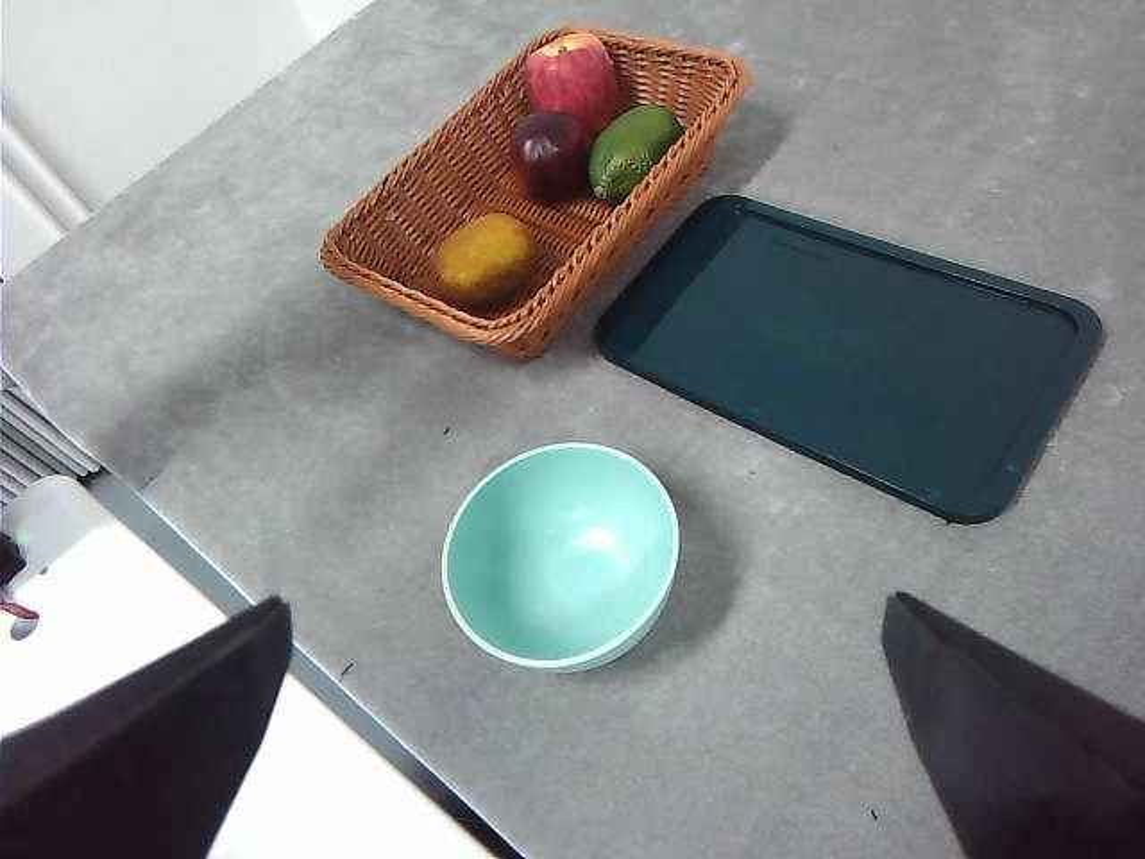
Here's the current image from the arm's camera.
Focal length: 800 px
width of the golden-brown kiwifruit at (485, 260): 7.1 centimetres
the flat black tray at (850, 349) or the dark red fruit at (550, 151) in front: The flat black tray
the green fruit at (636, 151) camera distance: 54.8 centimetres
the flat black tray at (850, 349) measured length: 26.7 centimetres
estimated 3D distance, the golden-brown kiwifruit at (485, 260) to the flat black tray at (850, 349): 23.8 centimetres
direct distance the red apple at (573, 76)–the green fruit at (636, 151): 8.8 centimetres
